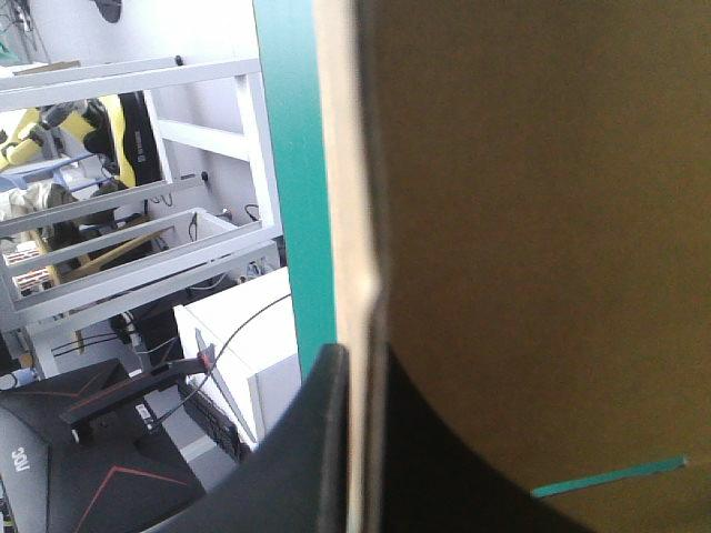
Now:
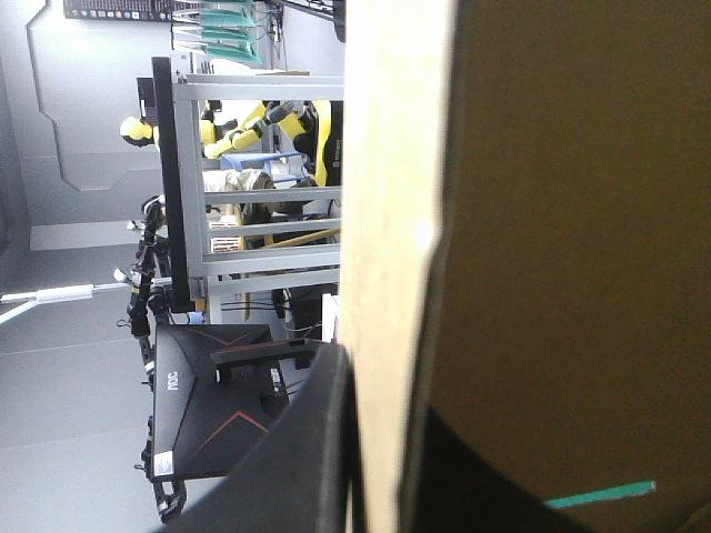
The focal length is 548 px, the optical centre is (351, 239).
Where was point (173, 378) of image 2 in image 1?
[20, 455]
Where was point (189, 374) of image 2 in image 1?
[39, 445]
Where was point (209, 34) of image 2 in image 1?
out of view
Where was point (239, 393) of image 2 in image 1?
[107, 446]
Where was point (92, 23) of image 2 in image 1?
out of view
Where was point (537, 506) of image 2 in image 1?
on the gripper
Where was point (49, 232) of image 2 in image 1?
out of view
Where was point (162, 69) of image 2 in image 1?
out of view
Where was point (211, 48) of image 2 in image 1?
out of view
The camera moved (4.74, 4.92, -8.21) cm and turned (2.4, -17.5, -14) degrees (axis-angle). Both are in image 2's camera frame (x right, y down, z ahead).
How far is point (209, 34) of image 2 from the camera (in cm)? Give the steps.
Match in image 1: out of view, so can't triangulate
Estimated depth ≈ 274.0 cm
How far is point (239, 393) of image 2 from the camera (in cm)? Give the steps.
Match in image 1: (107, 446)
Lens distortion: small
Corrected for the turn = (107, 446) rotated by (-2.4, 17.5, 14) degrees = (244, 411)
Shift in y = 411 − 393 = 18 px
Pixels from centre = 411 − 239 = 172 px
Depth = (focal length × move down − pixels from centre × move ahead) ÷ shift = (548 × 4.92 − 172 × (-8.21)) ÷ 18 = (2696.16 − (-1412.12)) ÷ 18 = 4108.28 ÷ 18 = 228.2 cm
